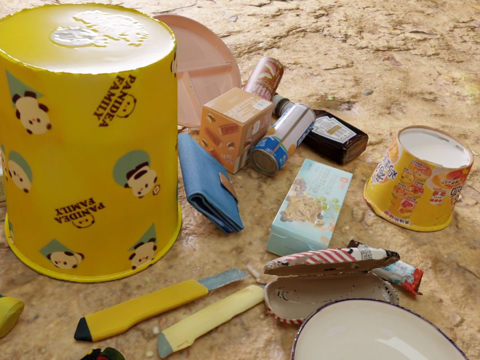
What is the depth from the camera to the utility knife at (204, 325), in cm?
51.0
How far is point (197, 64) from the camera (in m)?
0.817
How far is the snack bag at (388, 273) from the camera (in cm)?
58.7
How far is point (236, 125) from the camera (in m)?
0.700
